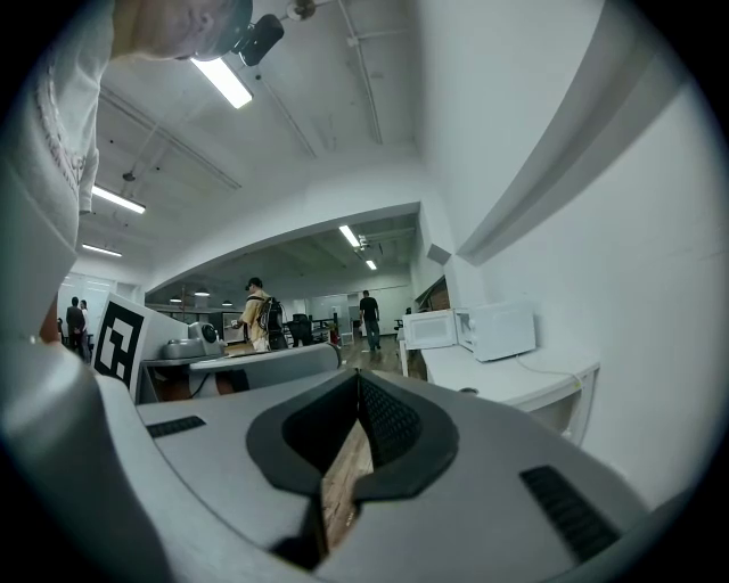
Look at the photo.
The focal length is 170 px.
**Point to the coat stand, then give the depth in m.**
I don't see any coat stand in this image.

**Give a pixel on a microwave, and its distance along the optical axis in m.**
(500, 330), 0.63 metres

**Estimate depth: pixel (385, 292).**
5.39 metres

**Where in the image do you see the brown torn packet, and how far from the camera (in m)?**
I can't find the brown torn packet in this picture.

